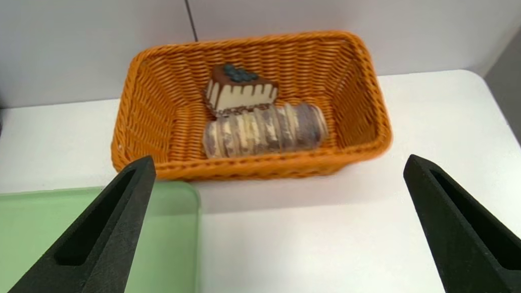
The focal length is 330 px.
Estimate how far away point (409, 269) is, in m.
0.348
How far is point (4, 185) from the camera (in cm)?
44.5
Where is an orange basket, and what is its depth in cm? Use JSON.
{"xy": [318, 60], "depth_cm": 43.7}
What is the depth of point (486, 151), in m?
0.413
